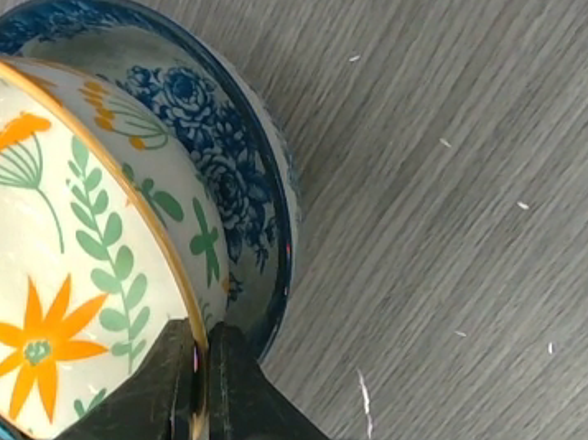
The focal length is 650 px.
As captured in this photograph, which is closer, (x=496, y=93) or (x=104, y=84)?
(x=104, y=84)

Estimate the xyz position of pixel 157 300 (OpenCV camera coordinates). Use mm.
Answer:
(-37, 22, 170)

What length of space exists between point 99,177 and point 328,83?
0.248 feet

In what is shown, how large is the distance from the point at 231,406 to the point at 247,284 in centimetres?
6.6

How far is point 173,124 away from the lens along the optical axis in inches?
5.84

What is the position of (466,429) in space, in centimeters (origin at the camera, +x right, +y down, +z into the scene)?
(5.5, 6.7, 21.0)

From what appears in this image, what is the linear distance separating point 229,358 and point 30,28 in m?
0.10

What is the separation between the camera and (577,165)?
0.596 ft

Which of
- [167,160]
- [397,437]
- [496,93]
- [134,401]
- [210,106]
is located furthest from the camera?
[397,437]

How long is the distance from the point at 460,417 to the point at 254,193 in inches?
4.25

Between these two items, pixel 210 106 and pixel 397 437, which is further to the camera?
pixel 397 437

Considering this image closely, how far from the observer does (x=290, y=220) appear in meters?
0.16

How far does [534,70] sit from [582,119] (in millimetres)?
18

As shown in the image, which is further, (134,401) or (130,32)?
(130,32)

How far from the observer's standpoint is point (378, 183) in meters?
0.20

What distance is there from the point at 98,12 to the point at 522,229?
0.420 feet

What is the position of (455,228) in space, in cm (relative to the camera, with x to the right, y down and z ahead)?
(4.7, 0.3, 19.7)

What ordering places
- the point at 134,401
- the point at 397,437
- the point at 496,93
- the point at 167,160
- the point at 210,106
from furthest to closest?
the point at 397,437 > the point at 496,93 > the point at 210,106 > the point at 167,160 > the point at 134,401

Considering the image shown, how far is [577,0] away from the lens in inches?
6.82

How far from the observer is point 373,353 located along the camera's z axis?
21.6cm

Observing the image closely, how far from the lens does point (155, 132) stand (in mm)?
133

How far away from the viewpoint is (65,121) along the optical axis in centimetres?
11.5

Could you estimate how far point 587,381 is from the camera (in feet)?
0.64
